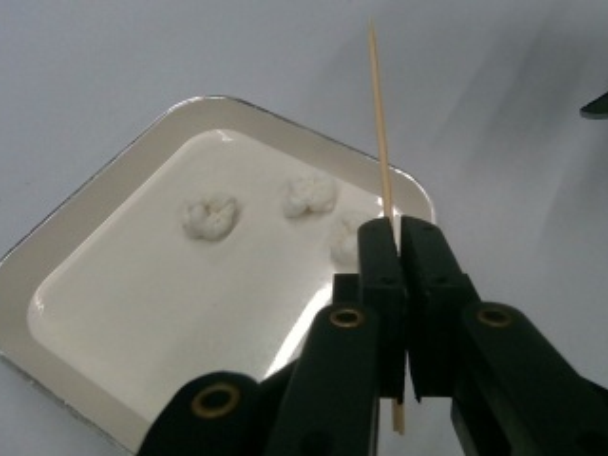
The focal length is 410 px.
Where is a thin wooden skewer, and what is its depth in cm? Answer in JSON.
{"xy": [373, 40], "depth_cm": 26.8}
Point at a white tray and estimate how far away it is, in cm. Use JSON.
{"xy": [126, 308], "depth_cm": 17.6}
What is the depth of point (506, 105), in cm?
24.6
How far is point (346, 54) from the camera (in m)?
0.268
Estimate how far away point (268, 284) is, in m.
0.182
